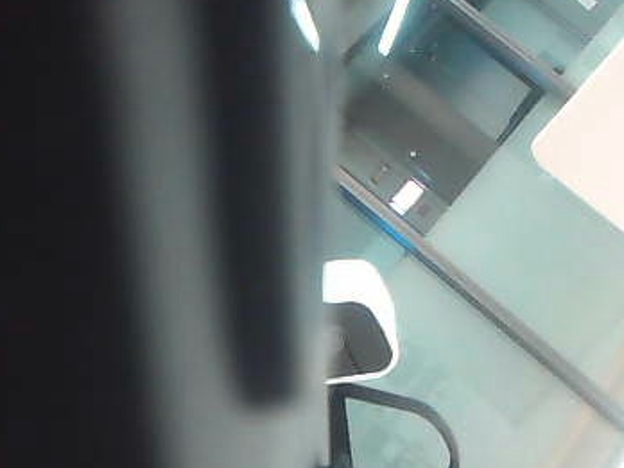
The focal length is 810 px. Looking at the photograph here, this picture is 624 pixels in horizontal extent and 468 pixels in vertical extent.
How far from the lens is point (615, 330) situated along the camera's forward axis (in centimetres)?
353.6

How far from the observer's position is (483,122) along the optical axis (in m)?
3.854

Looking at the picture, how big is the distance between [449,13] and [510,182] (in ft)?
2.861

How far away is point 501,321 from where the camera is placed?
3.564 meters

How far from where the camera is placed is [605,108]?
34.62 inches

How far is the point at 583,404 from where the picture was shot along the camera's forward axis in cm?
348.9

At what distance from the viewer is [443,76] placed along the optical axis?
12.961ft

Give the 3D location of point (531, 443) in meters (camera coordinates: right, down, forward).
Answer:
(0.929, 0.883, 3.476)

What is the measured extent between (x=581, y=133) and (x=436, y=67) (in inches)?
123.38

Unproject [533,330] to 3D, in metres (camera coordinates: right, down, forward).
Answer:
(0.972, 0.425, 3.571)

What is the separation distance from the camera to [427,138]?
3865mm

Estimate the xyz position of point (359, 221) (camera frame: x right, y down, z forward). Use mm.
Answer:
(217, -57, 3724)

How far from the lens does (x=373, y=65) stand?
4.013m

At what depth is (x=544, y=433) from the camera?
3.481 meters
